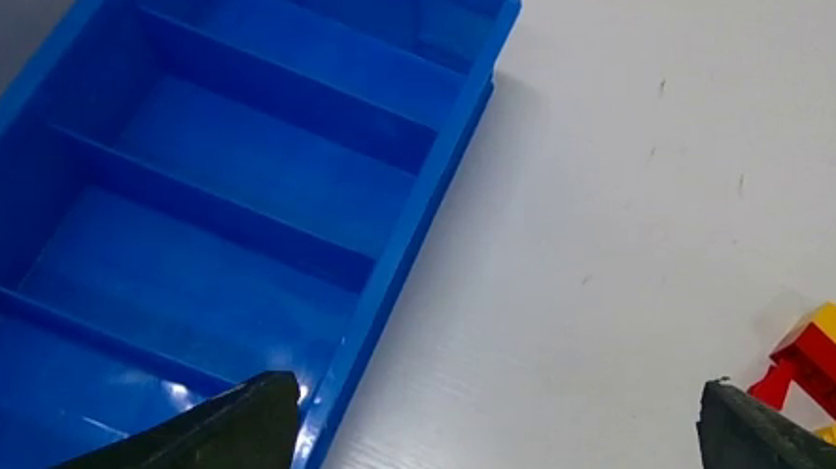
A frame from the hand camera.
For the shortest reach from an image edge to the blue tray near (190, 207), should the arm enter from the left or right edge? left
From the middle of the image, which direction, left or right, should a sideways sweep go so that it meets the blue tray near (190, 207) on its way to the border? left
